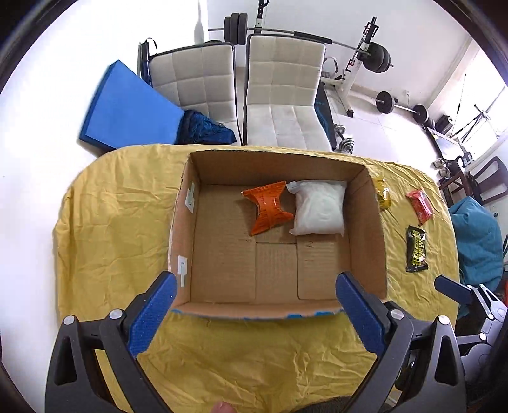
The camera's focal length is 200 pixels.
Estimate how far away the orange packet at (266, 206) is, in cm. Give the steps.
Physical size: about 8.0 cm
Endpoints: (262, 186), (272, 228)
Apparent size = sqrt((272 - 262)^2 + (228 - 186)^2) = 43 px
Distance = focal length * physical size / apparent size = 200 * 8.0 / 43 = 37.2 cm
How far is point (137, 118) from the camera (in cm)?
50.9
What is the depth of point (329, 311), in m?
0.231
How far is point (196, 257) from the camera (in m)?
0.350
